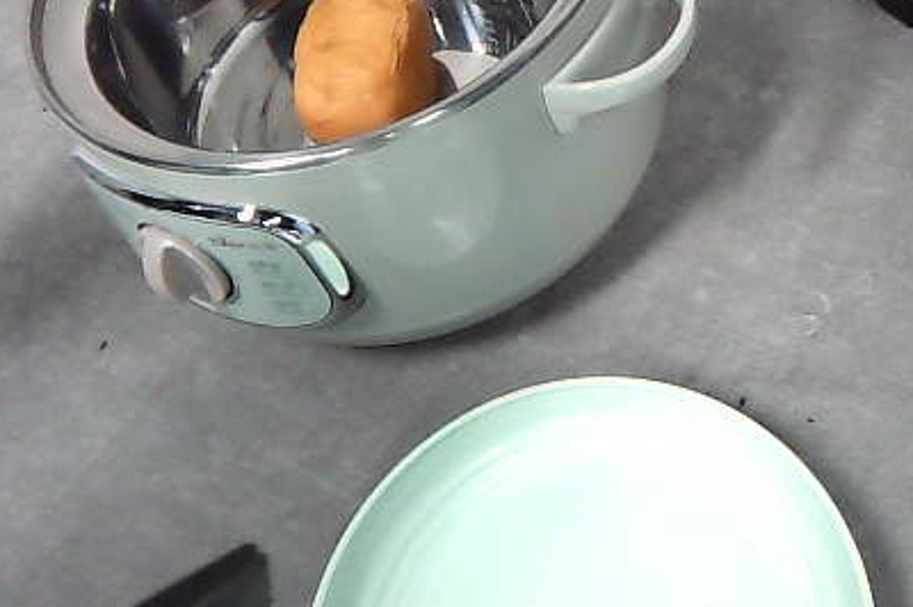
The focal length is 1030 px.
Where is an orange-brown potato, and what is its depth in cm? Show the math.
Location: (366, 39)
Edge pixels: (297, 71), (432, 37)
Size in the image = √((432 - 297)² + (71 - 37)²) = 139 px
Physical size ≈ 5.9 cm
Distance = focal length × physical size / size in the image = 1030 × 5.9 / 139 = 43.7 cm
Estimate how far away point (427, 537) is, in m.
0.395
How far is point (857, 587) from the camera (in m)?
0.347
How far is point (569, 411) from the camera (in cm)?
40.6
